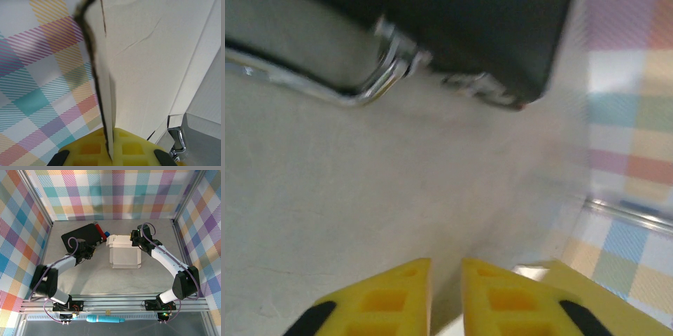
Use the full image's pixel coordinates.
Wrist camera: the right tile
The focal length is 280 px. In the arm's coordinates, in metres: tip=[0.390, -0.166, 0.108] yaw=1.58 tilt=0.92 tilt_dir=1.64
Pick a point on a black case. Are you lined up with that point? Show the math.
Black case: pixel (491, 35)
Spot straight below the gripper: (309, 195)
Offset right in the picture ≈ 0.067 m
Offset up in the picture ≈ 0.075 m
Picture right, in the arm's axes = (cos(yaw), sin(yaw)) = (cos(1.58), sin(1.58)) = (-0.009, 1.000)
Picture up, in the arm's axes = (-sin(yaw), cos(yaw)) = (-1.000, -0.009)
Move = offset right · picture right + offset up · picture up = 0.067 · (-0.009, 1.000) + 0.075 · (-1.000, -0.009) = (-0.076, 0.066) m
Goal = tip + move = (0.390, -0.166) + (-0.076, 0.066) = (0.314, -0.100) m
Length of the move = √((-0.076)² + 0.066²) = 0.101 m
Lined up (within 0.02 m)? 0.101 ≥ 0.02, so no
